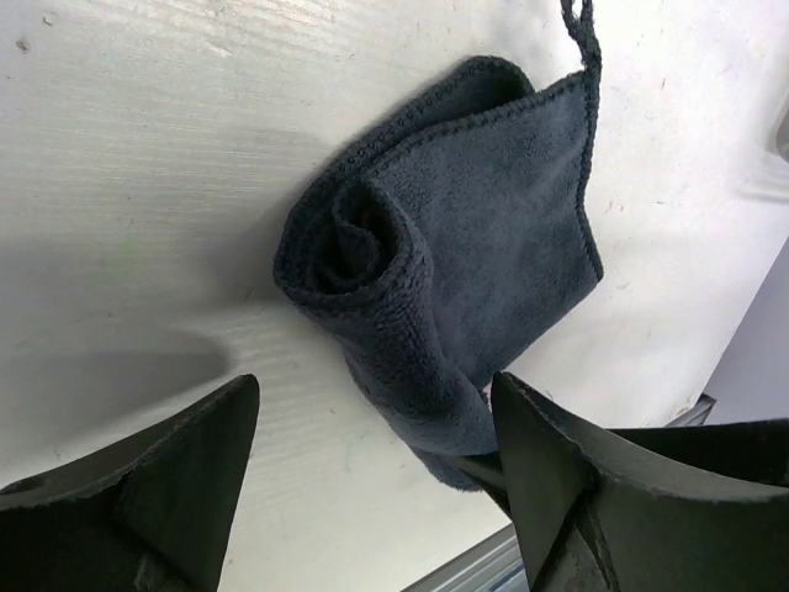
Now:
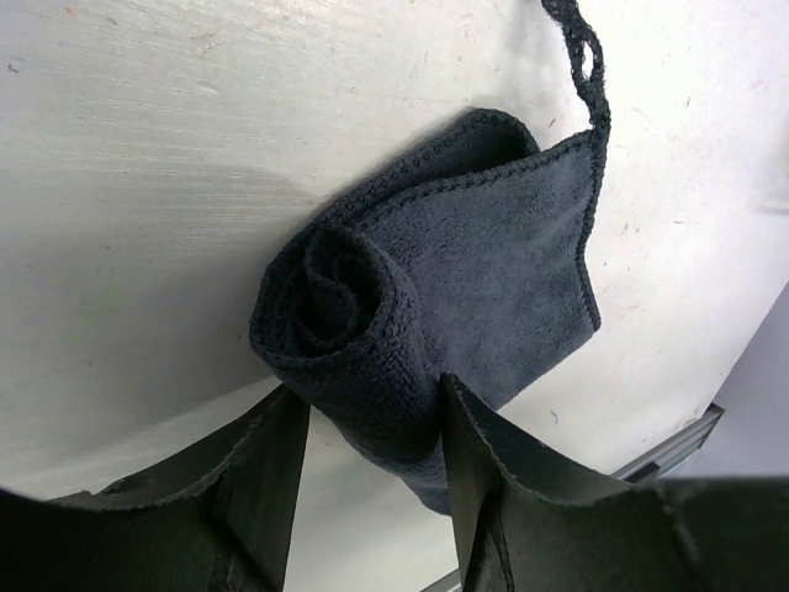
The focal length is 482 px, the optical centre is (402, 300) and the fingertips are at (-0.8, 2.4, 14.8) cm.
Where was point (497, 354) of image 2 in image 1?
[504, 306]
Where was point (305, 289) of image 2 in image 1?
[328, 233]
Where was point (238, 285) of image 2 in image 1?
[249, 242]
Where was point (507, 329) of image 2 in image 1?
[513, 280]
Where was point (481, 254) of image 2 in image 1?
[485, 202]
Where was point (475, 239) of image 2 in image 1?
[479, 187]
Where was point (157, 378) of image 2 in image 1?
[172, 331]
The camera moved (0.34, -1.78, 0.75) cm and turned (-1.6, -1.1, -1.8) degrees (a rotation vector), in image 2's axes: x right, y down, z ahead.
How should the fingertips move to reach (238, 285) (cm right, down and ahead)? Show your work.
Same point in image 1: (249, 242)
Lens distortion: small
Corrected for the turn = (249, 242) rotated by (1.6, 1.1, 1.8) degrees = (261, 224)
Shift in y = 224 − 285 = -61 px
Pixels from centre = 224 − 300 = -76 px
Depth = (focal length × move down − pixels from centre × move ahead) / shift = (482 × (-1.78) − (-76) × 0.75) / (-61) = (-857.96 − (-57)) / (-61) = -800.96 / (-61) = 13.1 cm
Right of the camera = (x − centre x) × depth / focal length = (238 − 402) × 13.1 / 482 = -4.5 cm
Down from the camera = (y − centre y) × depth / focal length = (285 − 300) × 13.1 / 482 = -0.4 cm
From the fingertips = (right, down, depth) − fingertips = (-4.5, -0.4, 13.1) − (-0.8, 2.4, 14.8) = (-3.7, -2.8, -1.7) cm
Between the fingers? no
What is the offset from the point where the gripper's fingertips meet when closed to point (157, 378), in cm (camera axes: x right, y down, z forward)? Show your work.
Same point in image 1: (172, 331)
Lens distortion: small
Corrected for the turn = (172, 331) rotated by (1.6, 1.1, 1.8) degrees = (183, 310)
Shift in y = 310 − 378 = -68 px
Pixels from centre = 310 − 300 = 10 px
Depth = (focal length × move down − pixels from centre × move ahead) / shift = (482 × (-1.78) − 10 × 0.75) / (-68) = (-857.96 − 7.5) / (-68) = -865.46 / (-68) = 12.7 cm
Right of the camera = (x − centre x) × depth / focal length = (157 − 402) × 12.7 / 482 = -6.5 cm
Down from the camera = (y − centre y) × depth / focal length = (378 − 300) × 12.7 / 482 = 2.1 cm
From the fingertips = (right, down, depth) − fingertips = (-6.5, 2.1, 12.7) − (-0.8, 2.4, 14.8) = (-5.7, -0.3, -2.1) cm
Between the fingers? no
